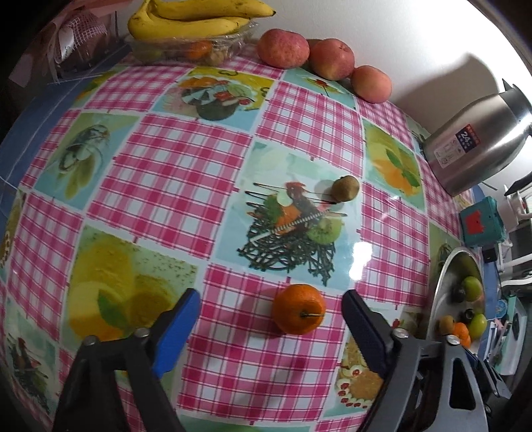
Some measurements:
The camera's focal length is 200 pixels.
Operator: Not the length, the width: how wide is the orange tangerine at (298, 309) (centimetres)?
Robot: 3.8cm
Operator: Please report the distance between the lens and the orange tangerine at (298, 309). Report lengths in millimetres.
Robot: 127mm
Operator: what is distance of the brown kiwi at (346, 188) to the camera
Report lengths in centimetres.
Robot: 17.3cm
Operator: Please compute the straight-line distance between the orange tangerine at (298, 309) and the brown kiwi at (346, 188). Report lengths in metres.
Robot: 0.114m
